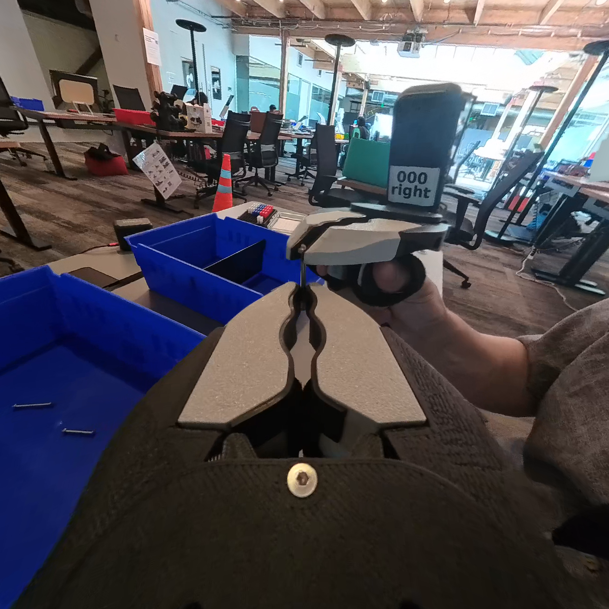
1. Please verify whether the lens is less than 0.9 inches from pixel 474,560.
No.
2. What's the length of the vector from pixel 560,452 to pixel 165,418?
13.4 inches.
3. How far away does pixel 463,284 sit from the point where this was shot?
87.8 inches.
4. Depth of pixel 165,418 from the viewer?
2.5 inches.
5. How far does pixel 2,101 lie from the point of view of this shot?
138.6 inches.
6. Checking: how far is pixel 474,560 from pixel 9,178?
195.9 inches.
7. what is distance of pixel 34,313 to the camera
13.0 inches.
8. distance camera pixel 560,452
9.3 inches.
